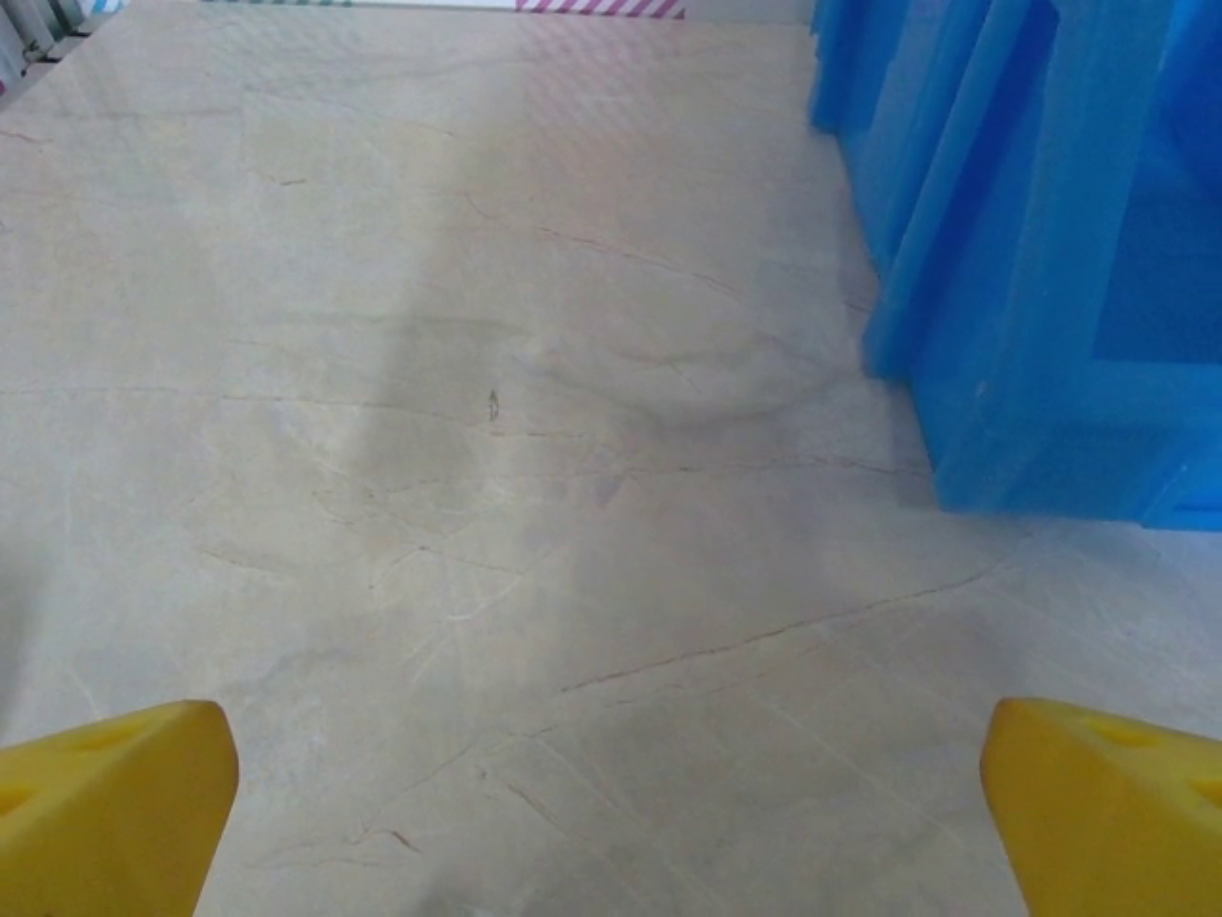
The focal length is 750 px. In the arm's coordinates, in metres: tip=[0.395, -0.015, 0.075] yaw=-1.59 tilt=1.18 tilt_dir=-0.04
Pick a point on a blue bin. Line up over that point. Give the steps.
Blue bin: at (1020, 354)
Spot straight below the gripper: (594, 860)
Gap right in the picture ≈ 0.074 m
Gap up in the picture ≈ 0.065 m
Picture right, in the arm's axes = (cos(yaw), sin(yaw)) = (cos(-1.59), sin(-1.59)) = (-0.019, -1.000)
Picture up, in the arm's axes = (-sin(yaw), cos(yaw)) = (1.000, -0.019)
Move = gap right * picture right + gap up * picture up = 0.074 * (-0.019, -1.000) + 0.065 * (1.000, -0.019) = (0.064, -0.075) m
Goal = tip + move = (0.395, -0.015) + (0.064, -0.075) = (0.459, -0.090) m
Length of the move = sqrt(0.064^2 + (-0.075)^2) = 0.099 m
Lined up before moving (within 0.02 m)? 0.099 >= 0.02, so no
